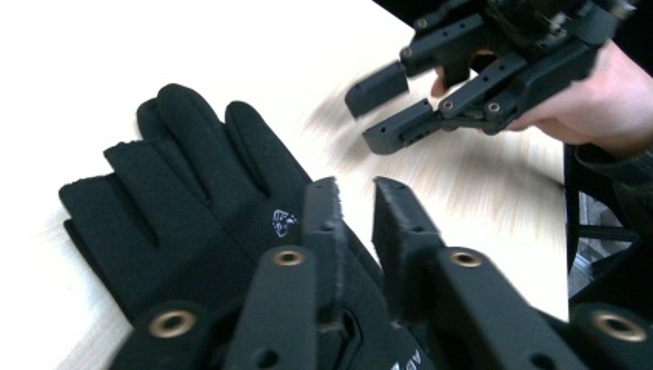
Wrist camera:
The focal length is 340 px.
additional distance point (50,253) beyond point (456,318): 0.071 meters
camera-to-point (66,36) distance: 0.197 meters
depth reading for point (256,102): 0.228 meters
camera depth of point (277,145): 0.202 meters
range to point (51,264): 0.133 meters
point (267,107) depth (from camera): 0.230 meters
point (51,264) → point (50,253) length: 0.005 meters
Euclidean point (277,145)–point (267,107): 0.042 meters
